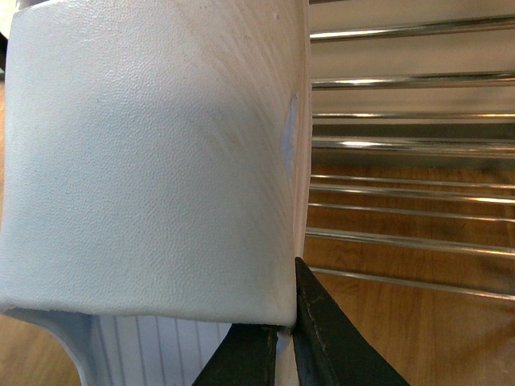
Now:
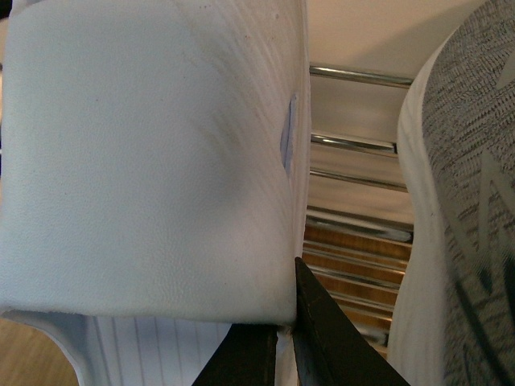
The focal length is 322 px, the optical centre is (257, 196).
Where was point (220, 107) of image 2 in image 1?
moved
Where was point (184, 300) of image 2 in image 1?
moved
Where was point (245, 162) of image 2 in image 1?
moved
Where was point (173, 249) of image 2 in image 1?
moved
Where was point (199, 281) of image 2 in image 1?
moved
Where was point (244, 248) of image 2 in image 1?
moved
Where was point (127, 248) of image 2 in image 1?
moved
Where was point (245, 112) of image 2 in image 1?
moved
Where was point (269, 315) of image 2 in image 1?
moved
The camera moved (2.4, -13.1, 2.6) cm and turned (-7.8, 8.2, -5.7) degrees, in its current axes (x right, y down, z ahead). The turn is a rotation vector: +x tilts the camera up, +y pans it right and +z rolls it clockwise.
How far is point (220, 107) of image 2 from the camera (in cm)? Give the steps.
Match in image 1: it moved, so can't triangulate
Depth by eye ≈ 6.8 cm
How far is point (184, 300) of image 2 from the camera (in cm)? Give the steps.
Match in image 1: it moved, so can't triangulate
Depth by eye ≈ 6.4 cm
